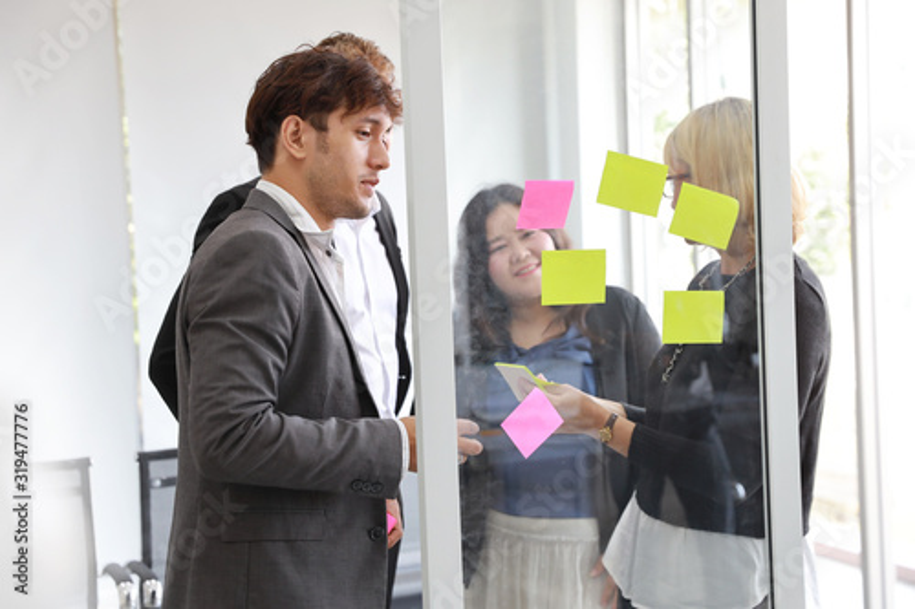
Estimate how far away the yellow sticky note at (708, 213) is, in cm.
143.3
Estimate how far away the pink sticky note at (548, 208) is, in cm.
132.8
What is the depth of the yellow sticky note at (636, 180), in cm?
137.7
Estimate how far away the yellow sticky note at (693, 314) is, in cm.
143.3
